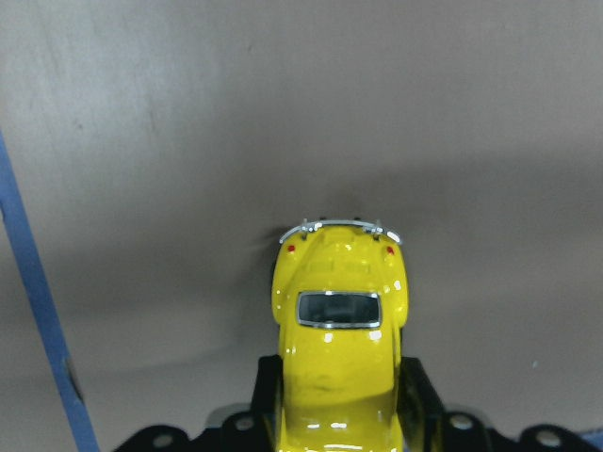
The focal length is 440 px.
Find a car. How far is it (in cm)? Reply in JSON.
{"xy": [340, 286], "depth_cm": 13.5}
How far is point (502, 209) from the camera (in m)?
0.161
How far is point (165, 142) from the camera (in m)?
0.162
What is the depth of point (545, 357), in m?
0.175
